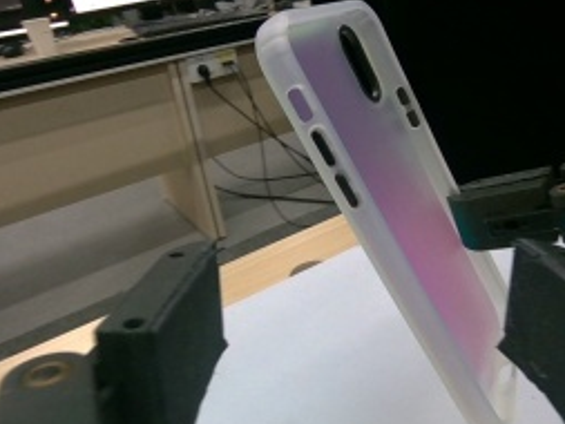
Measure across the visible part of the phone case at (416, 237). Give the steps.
Actual span ≈ 14.5 cm
Endpoints: (303, 10), (508, 419)
Span in the image = √((508 − 303)² + (419 − 10)²) = 457 px
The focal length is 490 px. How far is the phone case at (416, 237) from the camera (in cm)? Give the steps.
Depth = focal length × actual span / span in the image = 490 × 14.5 / 457 = 15.5 cm
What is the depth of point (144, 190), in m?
2.383
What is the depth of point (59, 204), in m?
1.518
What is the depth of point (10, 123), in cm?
135.3
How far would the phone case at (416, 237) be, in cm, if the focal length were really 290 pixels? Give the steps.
Depth = focal length × actual span / span in the image = 290 × 14.5 / 457 = 9.2 cm
